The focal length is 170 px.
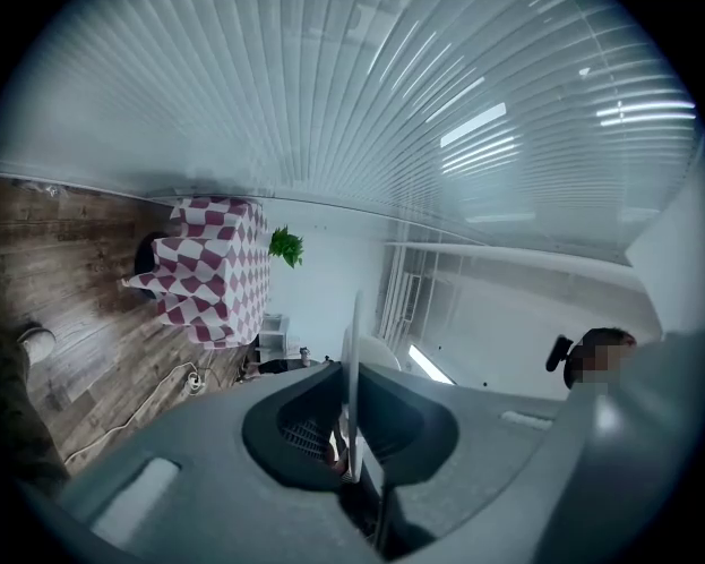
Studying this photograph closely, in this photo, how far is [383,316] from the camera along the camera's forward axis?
11.853 ft

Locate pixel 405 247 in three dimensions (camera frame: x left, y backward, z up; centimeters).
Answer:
(-99.8, -309.3, 64.9)

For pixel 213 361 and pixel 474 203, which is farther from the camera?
pixel 213 361

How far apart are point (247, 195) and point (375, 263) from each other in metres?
2.977

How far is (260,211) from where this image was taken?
2.948 feet

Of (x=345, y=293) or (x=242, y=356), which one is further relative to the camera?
(x=345, y=293)

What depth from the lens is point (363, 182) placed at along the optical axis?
50.8cm

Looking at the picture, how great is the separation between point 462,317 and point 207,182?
3.251 metres

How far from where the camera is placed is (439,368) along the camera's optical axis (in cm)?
212.1

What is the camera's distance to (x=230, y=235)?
1.880 ft

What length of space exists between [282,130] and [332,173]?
223 mm

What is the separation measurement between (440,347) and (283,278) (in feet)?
10.501

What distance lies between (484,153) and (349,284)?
10.744 feet

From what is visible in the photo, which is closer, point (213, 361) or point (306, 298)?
point (213, 361)

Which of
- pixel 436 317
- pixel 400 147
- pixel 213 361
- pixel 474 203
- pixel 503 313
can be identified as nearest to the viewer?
pixel 400 147

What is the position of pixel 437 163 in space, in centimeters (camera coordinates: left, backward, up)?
(-19.1, -31.5, 26.5)

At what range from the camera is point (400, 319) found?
339.6 centimetres

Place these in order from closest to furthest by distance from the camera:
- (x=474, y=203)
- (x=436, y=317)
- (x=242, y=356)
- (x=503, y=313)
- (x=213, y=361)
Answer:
(x=474, y=203)
(x=213, y=361)
(x=503, y=313)
(x=242, y=356)
(x=436, y=317)

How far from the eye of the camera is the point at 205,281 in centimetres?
52.0

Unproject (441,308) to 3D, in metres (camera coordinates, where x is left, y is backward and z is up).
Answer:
(-1.640, -2.913, -0.488)

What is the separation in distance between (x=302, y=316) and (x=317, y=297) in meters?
0.509

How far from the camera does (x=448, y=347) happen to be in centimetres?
264.9

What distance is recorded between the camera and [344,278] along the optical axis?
11.201 feet
